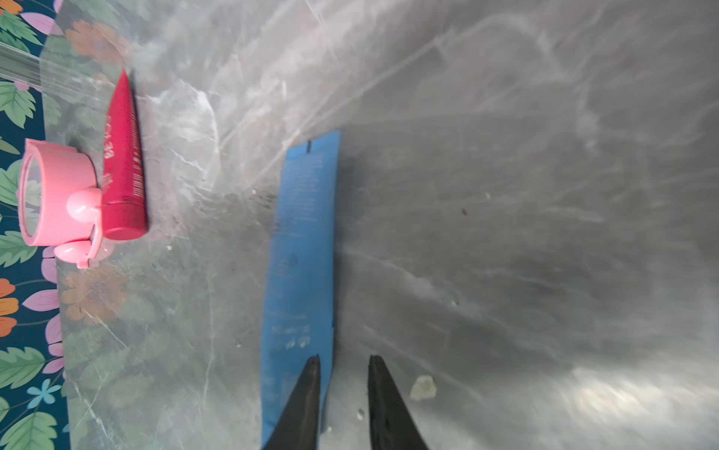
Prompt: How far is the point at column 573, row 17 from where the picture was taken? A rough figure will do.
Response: Close to 3 in.

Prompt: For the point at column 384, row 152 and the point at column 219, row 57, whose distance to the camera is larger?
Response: That would be the point at column 219, row 57.

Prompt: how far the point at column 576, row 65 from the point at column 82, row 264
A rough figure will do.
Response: Looks like 18 in.

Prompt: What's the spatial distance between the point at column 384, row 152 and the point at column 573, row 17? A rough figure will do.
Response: Roughly 3 in in a straight line.

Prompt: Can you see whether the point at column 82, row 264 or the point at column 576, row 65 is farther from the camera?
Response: That's the point at column 82, row 264.

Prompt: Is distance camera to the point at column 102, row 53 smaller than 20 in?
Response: Yes

